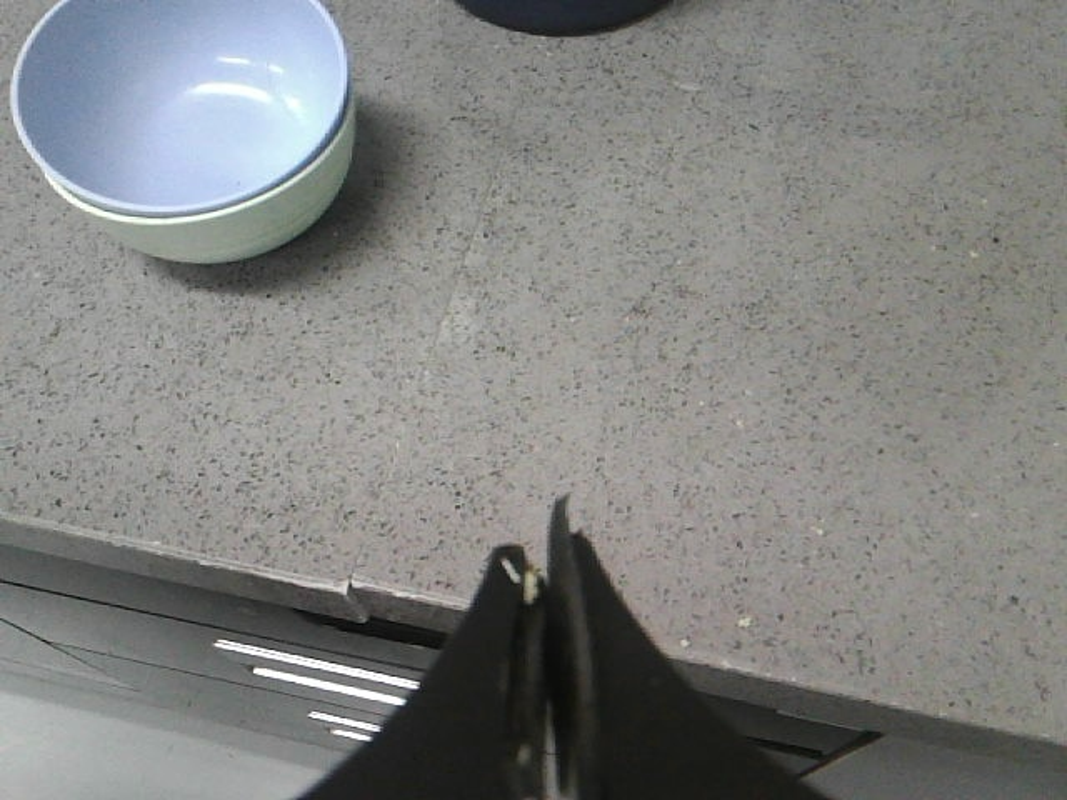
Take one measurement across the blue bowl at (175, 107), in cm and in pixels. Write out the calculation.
Real size ≈ 13.4 cm
Opposite edges: (12, 108), (344, 108)
Size in the image = 344 - 12 = 332 px
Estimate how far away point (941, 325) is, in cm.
33.6
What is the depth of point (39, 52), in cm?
34.7
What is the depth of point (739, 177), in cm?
38.7
